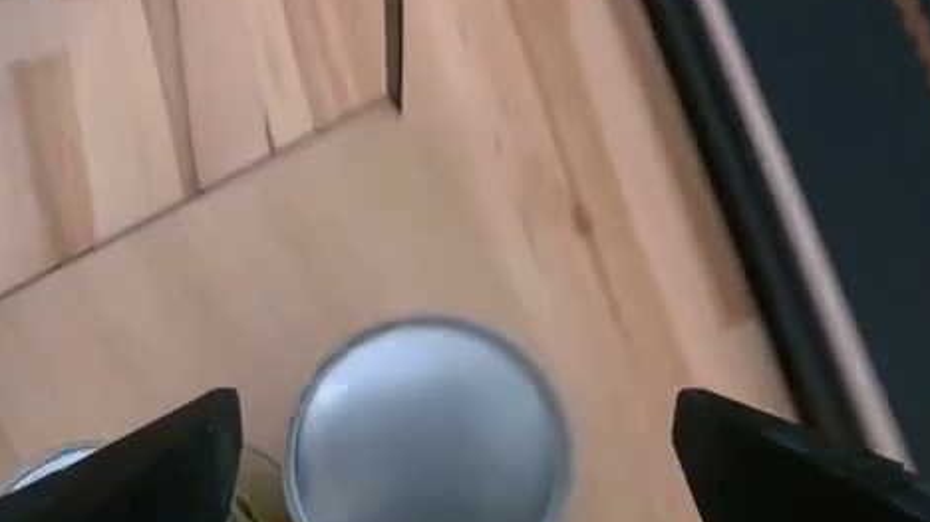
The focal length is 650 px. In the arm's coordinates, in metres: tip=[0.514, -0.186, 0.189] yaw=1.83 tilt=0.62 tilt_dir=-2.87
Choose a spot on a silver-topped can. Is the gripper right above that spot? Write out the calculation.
Silver-topped can: pixel (428, 461)
Going straight down, the gripper lands at: (452, 431)
Offset right in the picture ~ -0.006 m
Offset up in the picture ~ -0.008 m
Picture right, in the arm's axes = (cos(yaw), sin(yaw)) = (cos(1.83), sin(1.83)) = (-0.256, 0.967)
Picture up, in the arm's axes = (-sin(yaw), cos(yaw)) = (-0.967, -0.256)
Move = offset right * picture right + offset up * picture up = -0.006 * (-0.256, 0.967) + (-0.008) * (-0.967, -0.256) = (0.009, -0.004) m
Target = tip + move = (0.514, -0.186) + (0.009, -0.004) = (0.523, -0.190) m
Length of the move = sqrt(0.009**2 + (-0.004)**2) = 0.010 m
Lined up (within 0.02 m)? 0.010 < 0.02, so yes
